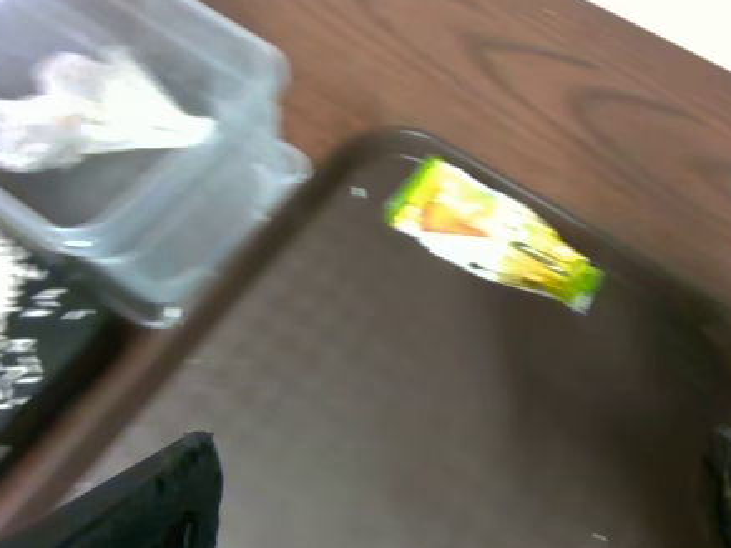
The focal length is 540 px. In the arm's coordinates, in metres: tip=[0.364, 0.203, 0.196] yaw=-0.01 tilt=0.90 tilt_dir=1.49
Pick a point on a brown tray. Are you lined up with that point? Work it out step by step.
Brown tray: pixel (459, 425)
Where the gripper would land if lowered vertically: (413, 523)
Gap right in the image ≈ 0.022 m
Gap up in the image ≈ 0.050 m
Image right, in the arm's axes = (cos(yaw), sin(yaw)) = (cos(-0.01), sin(-0.01)) = (1.000, -0.010)
Image up, in the arm's axes = (-sin(yaw), cos(yaw)) = (0.010, 1.000)
Move = gap right × image right + gap up × image up = 0.022 × (1.000, -0.010) + 0.050 × (0.010, 1.000) = (0.022, 0.050) m
Target = tip + move = (0.364, 0.203) + (0.022, 0.050) = (0.386, 0.253) m
Distance to move = √(0.022² + 0.050²) = 0.055 m
Lined up (within 0.02 m)? 0.055 ≥ 0.02, so no
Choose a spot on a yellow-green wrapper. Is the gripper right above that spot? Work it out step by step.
Yellow-green wrapper: pixel (466, 221)
Where the gripper would land if lowered vertically: (413, 523)
Gap right in the image ≈ 0.024 m
Gap up in the image ≈ 0.169 m
Image right, in the arm's axes = (cos(yaw), sin(yaw)) = (cos(-0.01), sin(-0.01)) = (1.000, -0.010)
Image up, in the arm's axes = (-sin(yaw), cos(yaw)) = (0.010, 1.000)
Move = gap right × image right + gap up × image up = 0.024 × (1.000, -0.010) + 0.169 × (0.010, 1.000) = (0.026, 0.169) m
Target = tip + move = (0.364, 0.203) + (0.026, 0.169) = (0.390, 0.372) m
Distance to move = √(0.026² + 0.169²) = 0.171 m
Lined up (within 0.02 m)? 0.171 ≥ 0.02, so no
